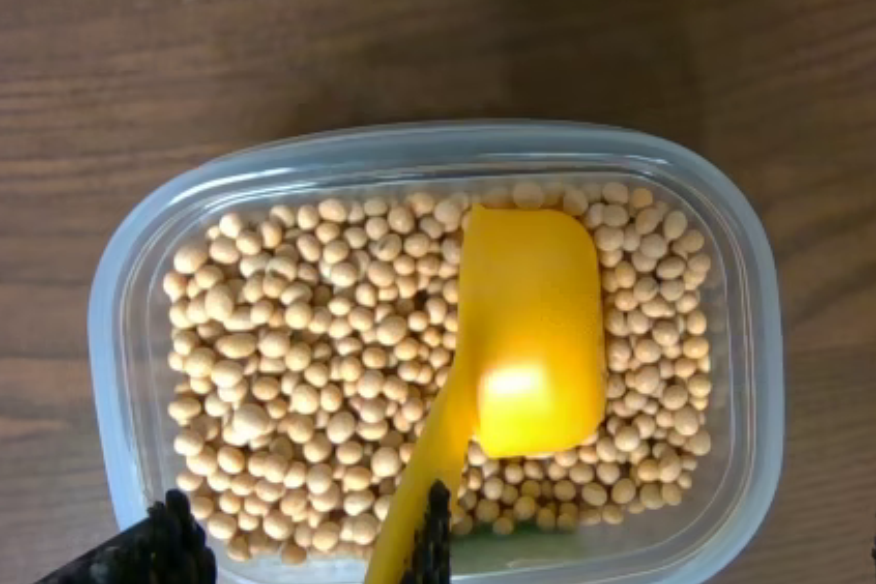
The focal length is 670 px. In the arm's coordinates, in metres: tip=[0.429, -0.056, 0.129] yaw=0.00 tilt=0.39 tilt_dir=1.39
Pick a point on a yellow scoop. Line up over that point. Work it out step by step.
Yellow scoop: pixel (522, 390)
Going straight down, the gripper lands at: (505, 444)
Offset right in the picture ≈ 0.004 m
Offset up in the picture ≈ 0.013 m
Picture right, in the arm's axes = (cos(yaw), sin(yaw)) = (cos(0.00), sin(0.00)) = (1.000, 0.000)
Picture up, in the arm's axes = (-sin(yaw), cos(yaw)) = (0.000, 1.000)
Move = offset right × picture right + offset up × picture up = 0.004 × (1.000, 0.000) + 0.013 × (0.000, 1.000) = (0.004, 0.013) m
New position = tip + move = (0.429, -0.056) + (0.004, 0.013) = (0.433, -0.043) m
Distance to move = √(0.004² + 0.013²) = 0.014 m
Lined up already (within 0.02 m)? 0.014 < 0.02, so yes
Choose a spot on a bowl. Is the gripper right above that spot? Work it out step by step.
Bowl: pixel (537, 578)
Going straight down, the gripper lands at: (505, 444)
Offset right in the picture ≈ 0.008 m
Offset up in the picture ≈ -0.037 m
Picture right, in the arm's axes = (cos(yaw), sin(yaw)) = (cos(0.00), sin(0.00)) = (1.000, 0.000)
Picture up, in the arm's axes = (-sin(yaw), cos(yaw)) = (0.000, 1.000)
Move = offset right × picture right + offset up × picture up = 0.008 × (1.000, 0.000) + (-0.037) × (0.000, 1.000) = (0.008, -0.037) m
New position = tip + move = (0.429, -0.056) + (0.008, -0.037) = (0.437, -0.093) m
Distance to move = √(0.008² + (-0.037)²) = 0.038 m
Lined up (within 0.02 m)? 0.038 ≥ 0.02, so no
